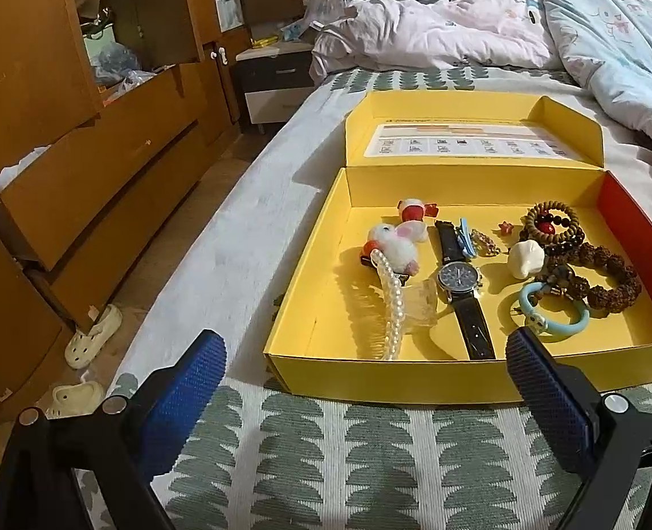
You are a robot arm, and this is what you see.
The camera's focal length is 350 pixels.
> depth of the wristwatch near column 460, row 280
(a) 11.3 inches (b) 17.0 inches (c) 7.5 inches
a
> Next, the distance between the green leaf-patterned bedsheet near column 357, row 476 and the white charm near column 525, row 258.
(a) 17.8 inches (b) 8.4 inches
b
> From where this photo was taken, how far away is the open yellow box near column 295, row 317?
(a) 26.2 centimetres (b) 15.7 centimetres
a
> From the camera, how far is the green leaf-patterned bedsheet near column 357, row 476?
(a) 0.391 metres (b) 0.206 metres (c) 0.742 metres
b
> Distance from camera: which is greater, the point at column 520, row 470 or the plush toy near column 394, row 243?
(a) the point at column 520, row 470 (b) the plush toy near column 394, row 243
b
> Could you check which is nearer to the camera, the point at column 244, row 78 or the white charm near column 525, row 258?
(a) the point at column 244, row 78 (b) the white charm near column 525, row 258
b
